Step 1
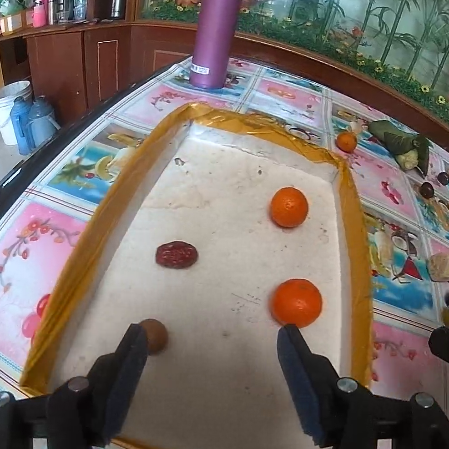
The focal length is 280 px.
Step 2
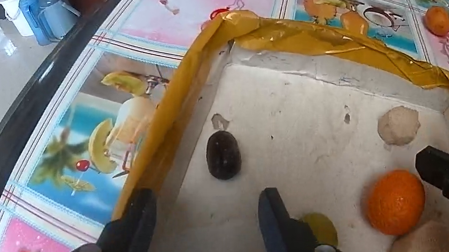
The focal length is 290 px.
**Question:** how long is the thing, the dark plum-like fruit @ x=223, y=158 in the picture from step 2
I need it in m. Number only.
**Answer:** 0.027

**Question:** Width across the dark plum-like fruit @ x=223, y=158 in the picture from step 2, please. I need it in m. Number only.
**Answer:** 0.018

